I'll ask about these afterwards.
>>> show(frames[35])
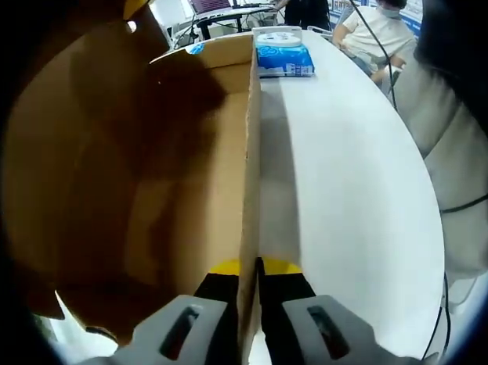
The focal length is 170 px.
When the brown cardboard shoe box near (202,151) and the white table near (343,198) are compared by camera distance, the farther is the brown cardboard shoe box.
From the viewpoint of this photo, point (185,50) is 15.4 centimetres away.
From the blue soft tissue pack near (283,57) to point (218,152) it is 18.3 centimetres.
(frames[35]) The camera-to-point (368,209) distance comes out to 11.8 centimetres.
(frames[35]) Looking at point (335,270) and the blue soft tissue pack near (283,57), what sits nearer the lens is point (335,270).
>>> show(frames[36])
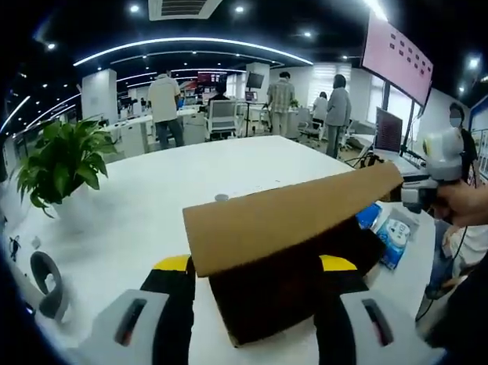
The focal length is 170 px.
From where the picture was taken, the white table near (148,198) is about 46.4 centimetres away.
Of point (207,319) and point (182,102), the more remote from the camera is point (182,102).
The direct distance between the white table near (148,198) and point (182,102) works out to 551.7 centimetres.
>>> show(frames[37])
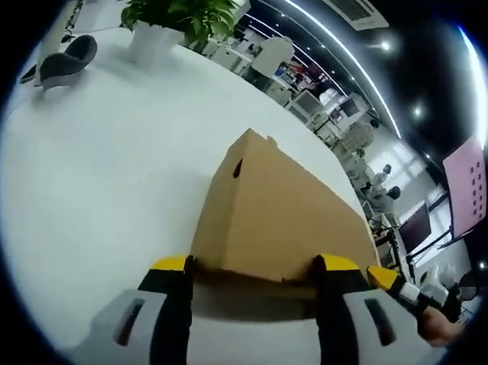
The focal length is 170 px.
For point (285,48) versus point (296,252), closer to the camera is point (296,252).
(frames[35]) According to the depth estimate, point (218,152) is 17.0 centimetres from the camera.
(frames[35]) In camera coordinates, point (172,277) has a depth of 12.3 centimetres.
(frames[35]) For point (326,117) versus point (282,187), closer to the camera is point (282,187).
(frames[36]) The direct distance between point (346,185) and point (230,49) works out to 581.9 centimetres.
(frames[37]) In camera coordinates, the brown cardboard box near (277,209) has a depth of 12.1 centimetres.
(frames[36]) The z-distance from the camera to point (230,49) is 403.4 centimetres.
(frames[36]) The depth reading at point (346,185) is 14.4 centimetres.
